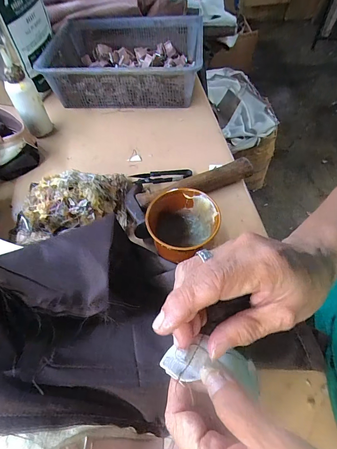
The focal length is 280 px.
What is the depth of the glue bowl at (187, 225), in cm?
35.5
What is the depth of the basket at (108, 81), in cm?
59.8
